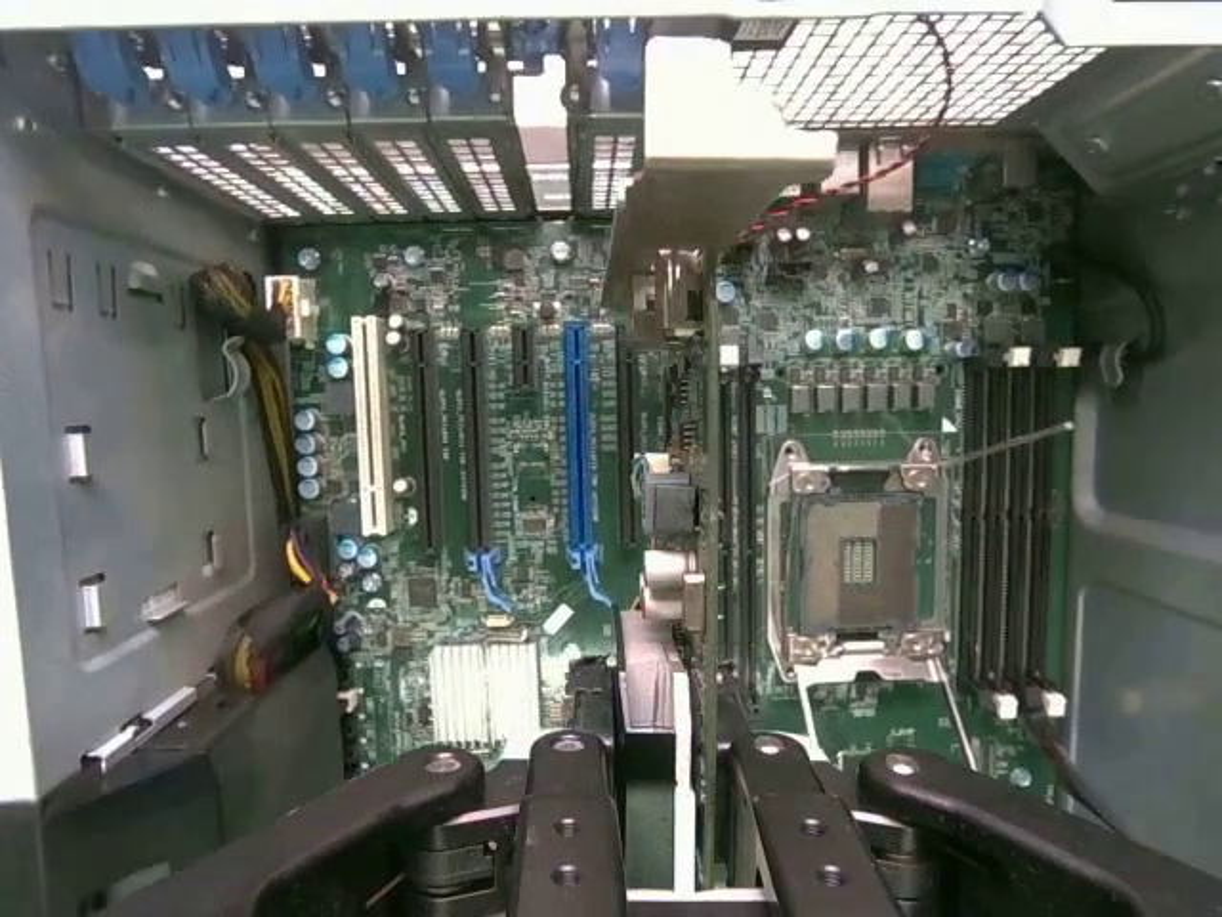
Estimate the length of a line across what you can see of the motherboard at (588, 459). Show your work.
True span: about 31.9 cm
Endpoints: (297, 449), (1066, 477)
Span in pixels = sqrt((1066 - 297)^2 + (477 - 449)^2) = 770 px
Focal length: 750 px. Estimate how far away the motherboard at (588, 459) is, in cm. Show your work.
Depth = focal length * true span / span in pixels = 750 * 31.9 / 770 = 31.1 cm
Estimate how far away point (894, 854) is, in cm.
9.6
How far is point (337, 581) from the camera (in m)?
0.310
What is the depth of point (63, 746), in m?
0.179
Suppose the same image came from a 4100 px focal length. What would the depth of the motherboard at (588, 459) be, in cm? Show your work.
Depth = focal length * true span / span in pixels = 4100 * 31.9 / 770 = 169.9 cm
